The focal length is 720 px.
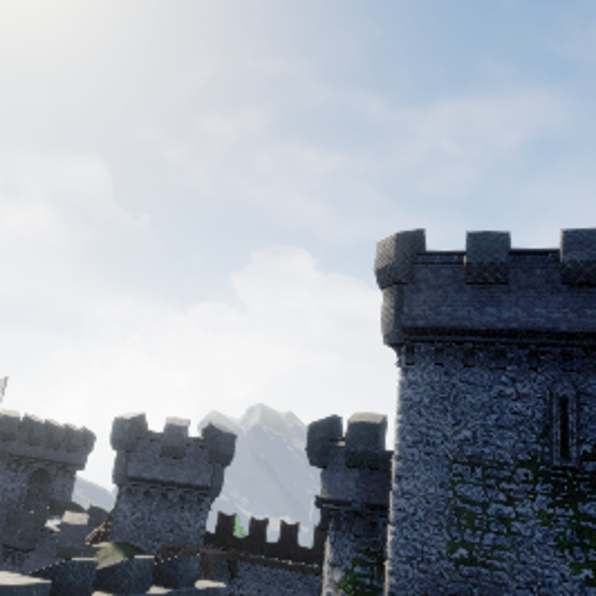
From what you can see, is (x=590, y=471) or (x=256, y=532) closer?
(x=590, y=471)

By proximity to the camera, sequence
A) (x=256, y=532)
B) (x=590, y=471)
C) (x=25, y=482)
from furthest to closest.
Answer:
(x=25, y=482) → (x=256, y=532) → (x=590, y=471)

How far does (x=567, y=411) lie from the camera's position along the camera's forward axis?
2329 cm

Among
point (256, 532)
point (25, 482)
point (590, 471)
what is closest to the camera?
point (590, 471)

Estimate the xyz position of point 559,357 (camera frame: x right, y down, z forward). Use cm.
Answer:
(833, 187, 2394)

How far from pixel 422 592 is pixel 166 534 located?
2048cm

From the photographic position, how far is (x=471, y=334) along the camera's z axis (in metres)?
24.7

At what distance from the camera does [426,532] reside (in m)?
23.7

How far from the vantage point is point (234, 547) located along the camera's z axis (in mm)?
41891

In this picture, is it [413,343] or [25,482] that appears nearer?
[413,343]

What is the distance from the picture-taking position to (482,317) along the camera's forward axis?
24687 millimetres

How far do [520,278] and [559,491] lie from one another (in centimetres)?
682

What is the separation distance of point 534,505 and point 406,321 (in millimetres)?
7007

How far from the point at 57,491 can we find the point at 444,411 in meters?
44.2

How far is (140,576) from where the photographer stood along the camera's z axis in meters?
20.8

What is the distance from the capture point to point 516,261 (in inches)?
975

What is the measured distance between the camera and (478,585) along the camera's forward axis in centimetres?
2277

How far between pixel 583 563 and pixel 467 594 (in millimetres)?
3529

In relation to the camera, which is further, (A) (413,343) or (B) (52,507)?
(B) (52,507)

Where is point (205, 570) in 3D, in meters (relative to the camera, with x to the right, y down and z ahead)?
(-4.92, 14.00, 37.40)

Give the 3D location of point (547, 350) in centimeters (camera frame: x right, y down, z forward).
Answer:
(804, 167, 2411)

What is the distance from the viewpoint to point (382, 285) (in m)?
26.5

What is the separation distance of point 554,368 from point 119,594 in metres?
15.0
